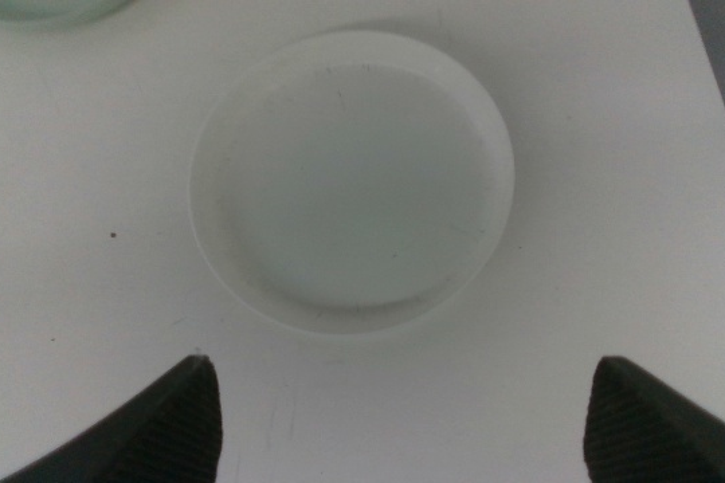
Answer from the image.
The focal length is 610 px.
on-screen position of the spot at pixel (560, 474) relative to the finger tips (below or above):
below
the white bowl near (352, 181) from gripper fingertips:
261 mm
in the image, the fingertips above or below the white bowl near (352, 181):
below
